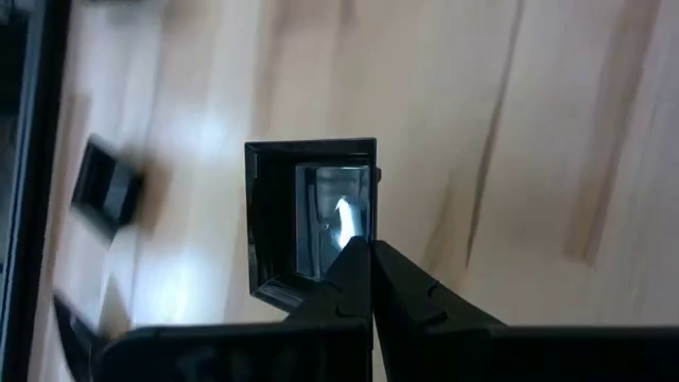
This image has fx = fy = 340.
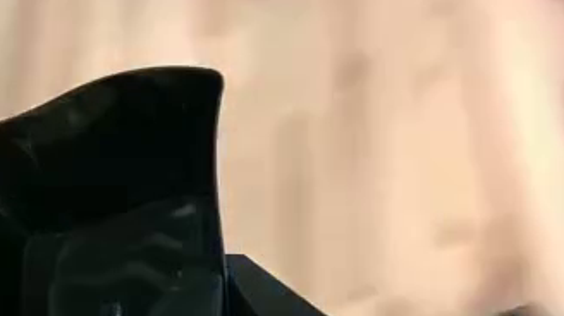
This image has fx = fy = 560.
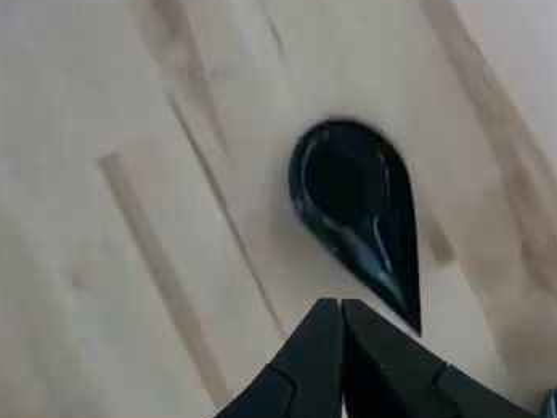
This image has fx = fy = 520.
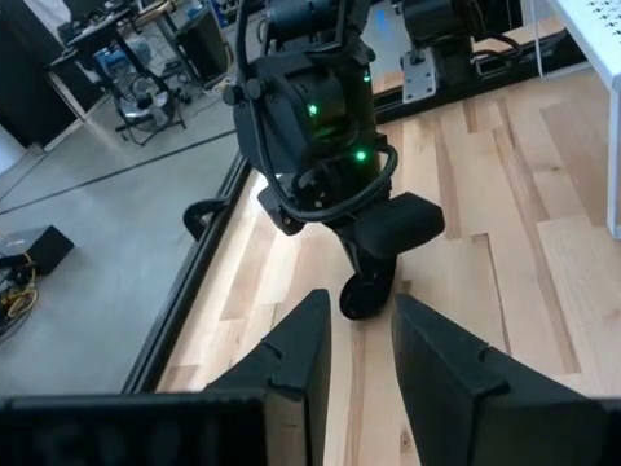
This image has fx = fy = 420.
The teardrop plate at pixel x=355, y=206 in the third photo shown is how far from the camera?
~23 centimetres
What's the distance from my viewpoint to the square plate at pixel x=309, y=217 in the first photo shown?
~13 centimetres
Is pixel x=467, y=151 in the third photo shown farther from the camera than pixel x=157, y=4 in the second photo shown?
no
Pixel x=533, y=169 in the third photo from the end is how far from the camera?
~49 centimetres
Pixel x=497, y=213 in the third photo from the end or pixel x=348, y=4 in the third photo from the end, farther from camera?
pixel x=348, y=4 in the third photo from the end
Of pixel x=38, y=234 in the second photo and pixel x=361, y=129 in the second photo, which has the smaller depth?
pixel x=38, y=234 in the second photo
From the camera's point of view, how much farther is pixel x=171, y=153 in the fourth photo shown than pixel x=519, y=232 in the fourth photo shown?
~315 centimetres
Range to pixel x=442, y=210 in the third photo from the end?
~46 centimetres
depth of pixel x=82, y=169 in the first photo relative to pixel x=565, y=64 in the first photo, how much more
~13 centimetres
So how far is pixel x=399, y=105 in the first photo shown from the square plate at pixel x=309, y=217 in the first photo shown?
~8 centimetres
